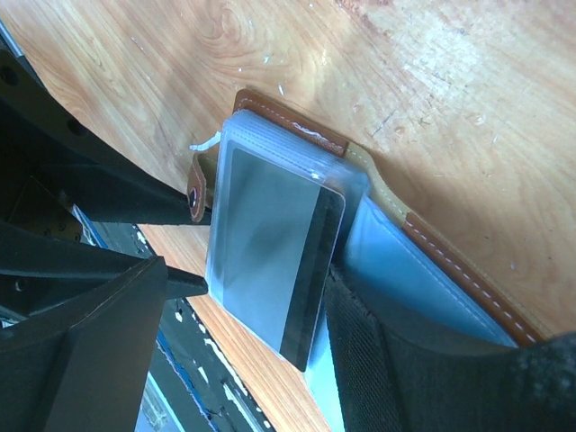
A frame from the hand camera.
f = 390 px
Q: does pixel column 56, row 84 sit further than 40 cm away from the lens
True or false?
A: False.
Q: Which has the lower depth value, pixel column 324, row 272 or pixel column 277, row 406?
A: pixel column 324, row 272
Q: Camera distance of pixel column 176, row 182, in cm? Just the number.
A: 22.5
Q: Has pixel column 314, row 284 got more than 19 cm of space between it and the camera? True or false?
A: False.
